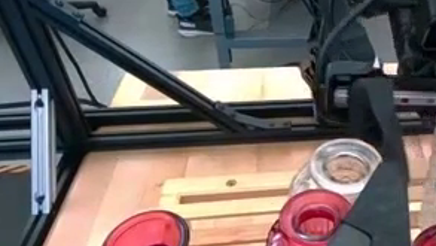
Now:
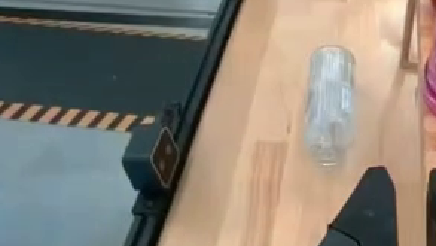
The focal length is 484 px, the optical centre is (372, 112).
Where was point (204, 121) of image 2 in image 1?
out of view
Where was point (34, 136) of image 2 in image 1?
out of view
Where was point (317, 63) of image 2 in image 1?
out of view
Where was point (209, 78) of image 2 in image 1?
out of view
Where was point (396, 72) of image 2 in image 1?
out of view
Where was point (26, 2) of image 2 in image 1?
out of view
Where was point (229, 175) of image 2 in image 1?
out of view
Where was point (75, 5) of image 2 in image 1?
out of view
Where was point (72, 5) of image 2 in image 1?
out of view
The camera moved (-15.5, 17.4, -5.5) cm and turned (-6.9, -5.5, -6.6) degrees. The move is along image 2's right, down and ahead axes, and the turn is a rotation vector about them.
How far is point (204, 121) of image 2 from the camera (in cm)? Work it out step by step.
Same point in image 1: out of view, so can't triangulate
Depth ~ 51.4 cm
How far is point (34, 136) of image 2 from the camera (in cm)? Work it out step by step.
Same point in image 1: out of view, so can't triangulate
Depth ~ 153.7 cm
